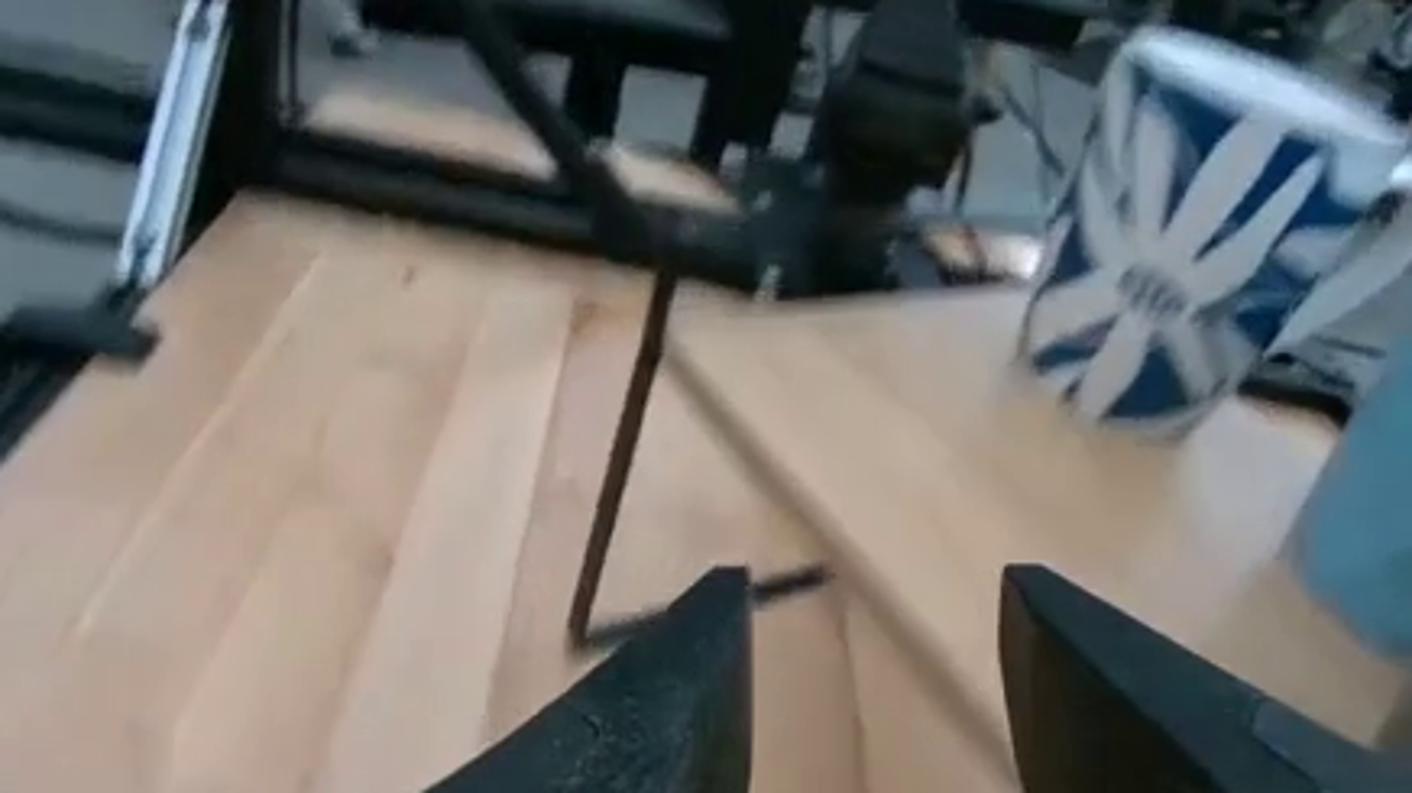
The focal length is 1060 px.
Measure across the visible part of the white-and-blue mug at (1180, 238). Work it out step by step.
True size ~ 10.0 cm
Endpoints: (1062, 194), (1353, 303)
Size in pixels = sqrt((1353 - 1062)**2 + (303 - 194)**2) = 311 px
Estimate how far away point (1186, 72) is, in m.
0.279
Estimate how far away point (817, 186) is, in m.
0.700
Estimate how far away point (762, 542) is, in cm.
47.4
